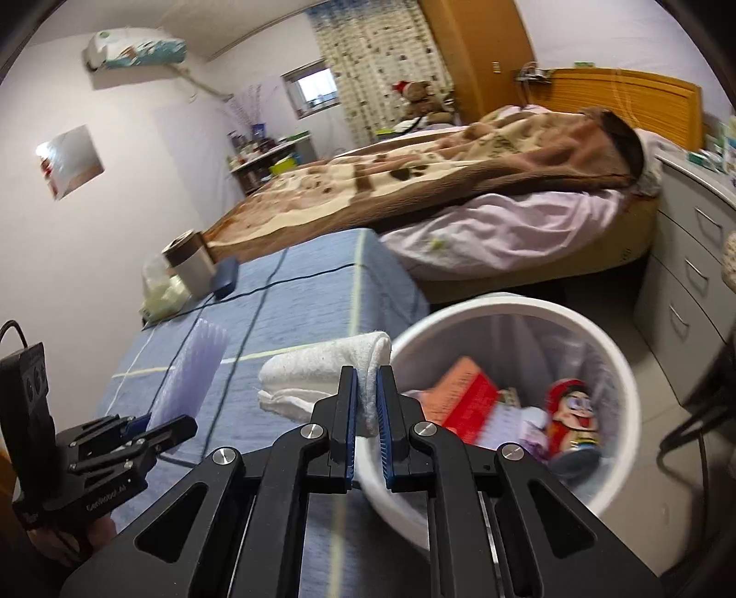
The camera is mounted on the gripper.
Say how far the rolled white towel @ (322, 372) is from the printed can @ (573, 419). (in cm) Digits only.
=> 20.9
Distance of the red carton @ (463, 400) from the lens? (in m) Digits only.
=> 0.233
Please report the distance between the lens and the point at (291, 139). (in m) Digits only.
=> 2.407
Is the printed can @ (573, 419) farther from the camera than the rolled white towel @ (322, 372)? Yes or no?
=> Yes
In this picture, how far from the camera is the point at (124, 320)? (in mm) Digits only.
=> 1149
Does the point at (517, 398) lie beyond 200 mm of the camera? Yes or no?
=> Yes
